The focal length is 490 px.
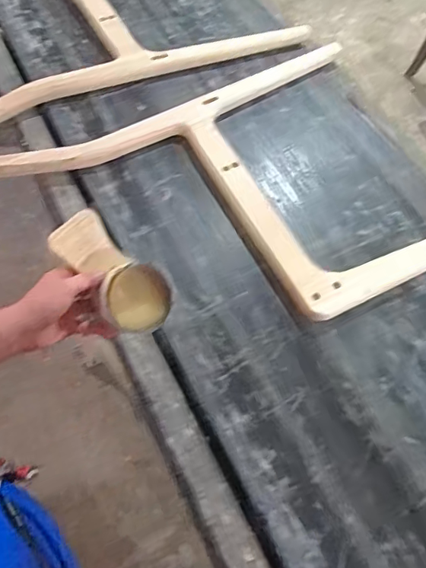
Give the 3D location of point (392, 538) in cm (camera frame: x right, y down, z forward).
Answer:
(22.0, 30.3, 67.0)

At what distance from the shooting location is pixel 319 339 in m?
0.762

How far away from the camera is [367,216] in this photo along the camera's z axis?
87.7 centimetres

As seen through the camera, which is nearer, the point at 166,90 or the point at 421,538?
the point at 421,538

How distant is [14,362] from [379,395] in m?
1.025

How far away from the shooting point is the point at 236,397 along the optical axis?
28.23 inches

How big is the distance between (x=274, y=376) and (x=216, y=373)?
8.4 cm

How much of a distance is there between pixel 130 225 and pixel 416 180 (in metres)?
0.541

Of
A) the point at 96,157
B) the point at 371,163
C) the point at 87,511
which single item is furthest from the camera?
the point at 87,511

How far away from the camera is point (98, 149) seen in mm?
823

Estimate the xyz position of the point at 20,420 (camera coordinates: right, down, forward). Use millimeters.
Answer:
(-510, 344, 1351)

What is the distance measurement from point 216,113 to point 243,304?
15.54 inches

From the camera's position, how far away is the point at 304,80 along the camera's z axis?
997 millimetres

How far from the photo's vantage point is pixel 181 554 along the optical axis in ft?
4.196

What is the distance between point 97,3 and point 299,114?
524 millimetres

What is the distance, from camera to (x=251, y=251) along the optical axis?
0.800 meters

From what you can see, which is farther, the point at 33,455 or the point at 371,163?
the point at 33,455

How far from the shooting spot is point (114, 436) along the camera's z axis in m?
1.375

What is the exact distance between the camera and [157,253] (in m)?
0.791

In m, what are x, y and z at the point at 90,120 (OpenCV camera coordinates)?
(-0.236, -0.316, 0.886)

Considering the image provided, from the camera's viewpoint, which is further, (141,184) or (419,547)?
(141,184)

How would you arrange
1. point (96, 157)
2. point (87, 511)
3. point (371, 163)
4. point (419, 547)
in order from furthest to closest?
point (87, 511) > point (371, 163) > point (96, 157) > point (419, 547)

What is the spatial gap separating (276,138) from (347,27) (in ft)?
5.089
